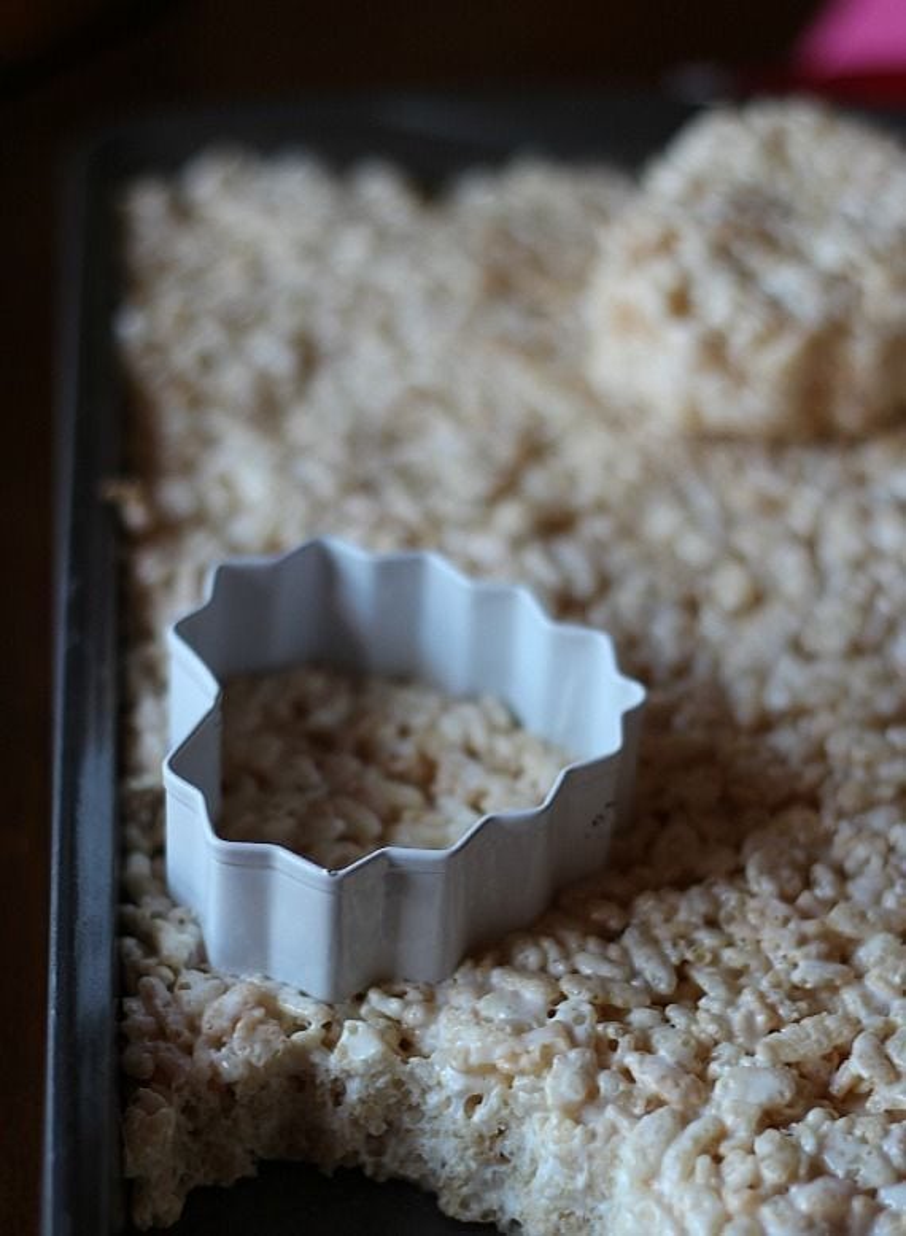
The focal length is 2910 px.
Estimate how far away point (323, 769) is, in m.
0.450
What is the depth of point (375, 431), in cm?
52.7
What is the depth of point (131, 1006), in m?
0.413
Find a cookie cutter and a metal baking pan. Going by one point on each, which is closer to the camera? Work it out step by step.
Cookie cutter: pixel (388, 880), depth ≈ 41.1 cm
Metal baking pan: pixel (99, 628), depth ≈ 46.9 cm
Compare the depths: 41.1 < 46.9
Closer: cookie cutter
